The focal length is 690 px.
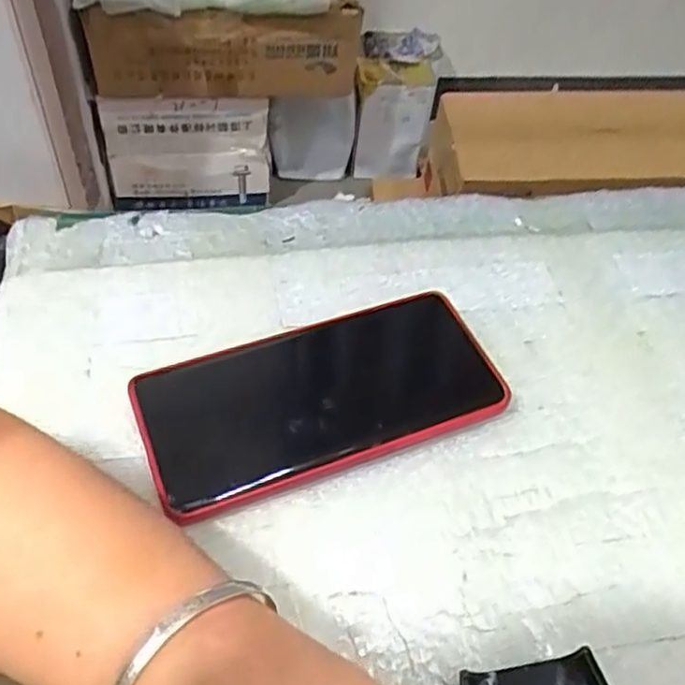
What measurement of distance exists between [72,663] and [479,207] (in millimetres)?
332

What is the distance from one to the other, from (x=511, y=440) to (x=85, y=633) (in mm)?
202

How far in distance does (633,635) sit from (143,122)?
53.19 inches

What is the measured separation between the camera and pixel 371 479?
0.995 feet

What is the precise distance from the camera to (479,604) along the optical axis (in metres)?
0.273

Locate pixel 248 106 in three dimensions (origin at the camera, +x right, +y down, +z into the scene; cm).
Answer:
(-18.4, -46.3, 136.2)

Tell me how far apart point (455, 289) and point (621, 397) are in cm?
10.1

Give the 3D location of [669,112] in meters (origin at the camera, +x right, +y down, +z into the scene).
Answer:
(0.654, -0.459, 1.396)

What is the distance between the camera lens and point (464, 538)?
11.36 inches

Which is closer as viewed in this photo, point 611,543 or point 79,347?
point 611,543

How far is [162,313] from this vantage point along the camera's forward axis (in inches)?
13.82

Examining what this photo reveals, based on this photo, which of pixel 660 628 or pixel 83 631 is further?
pixel 660 628

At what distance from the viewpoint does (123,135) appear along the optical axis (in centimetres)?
143.2

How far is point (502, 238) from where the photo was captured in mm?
407

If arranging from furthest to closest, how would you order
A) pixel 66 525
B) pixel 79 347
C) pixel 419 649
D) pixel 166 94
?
pixel 166 94
pixel 79 347
pixel 419 649
pixel 66 525

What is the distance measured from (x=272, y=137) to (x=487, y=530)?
1.289 meters

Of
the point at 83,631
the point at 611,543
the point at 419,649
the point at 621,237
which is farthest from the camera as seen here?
the point at 621,237

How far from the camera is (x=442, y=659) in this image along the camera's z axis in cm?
25.8

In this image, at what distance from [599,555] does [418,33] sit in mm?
1394

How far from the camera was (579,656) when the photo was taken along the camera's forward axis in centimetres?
24.5

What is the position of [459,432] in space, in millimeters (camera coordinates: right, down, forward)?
(54, 42, 321)

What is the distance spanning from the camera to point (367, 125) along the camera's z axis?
1491 millimetres
